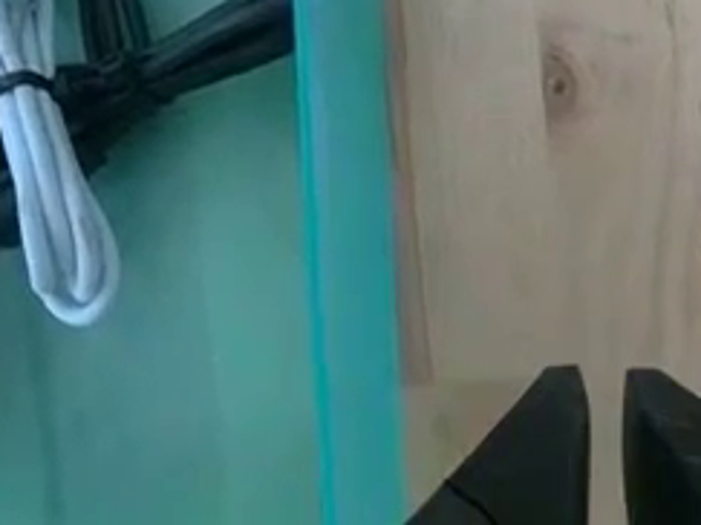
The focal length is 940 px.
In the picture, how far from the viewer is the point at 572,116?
21.8 cm

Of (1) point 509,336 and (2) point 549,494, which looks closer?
(2) point 549,494

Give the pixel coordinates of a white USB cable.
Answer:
(21, 93)

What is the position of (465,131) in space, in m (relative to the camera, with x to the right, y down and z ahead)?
(0.029, -0.032, 0.227)

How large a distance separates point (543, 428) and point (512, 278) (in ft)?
0.47

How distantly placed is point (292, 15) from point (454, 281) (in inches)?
2.95

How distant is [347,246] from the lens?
23.5 centimetres

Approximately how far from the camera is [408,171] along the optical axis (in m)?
0.23

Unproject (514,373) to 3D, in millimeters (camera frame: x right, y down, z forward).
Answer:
(41, 28, 229)

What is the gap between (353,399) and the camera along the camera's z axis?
0.780 ft

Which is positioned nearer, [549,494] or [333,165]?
[549,494]

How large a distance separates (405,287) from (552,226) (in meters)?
0.04

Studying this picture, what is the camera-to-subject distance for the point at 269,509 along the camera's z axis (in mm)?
252

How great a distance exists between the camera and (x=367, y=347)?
9.32 inches

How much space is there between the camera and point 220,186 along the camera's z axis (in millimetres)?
251

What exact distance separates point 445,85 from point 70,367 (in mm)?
127

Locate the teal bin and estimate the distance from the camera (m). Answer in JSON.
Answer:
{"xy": [344, 151], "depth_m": 0.235}

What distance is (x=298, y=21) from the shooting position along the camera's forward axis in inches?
9.11
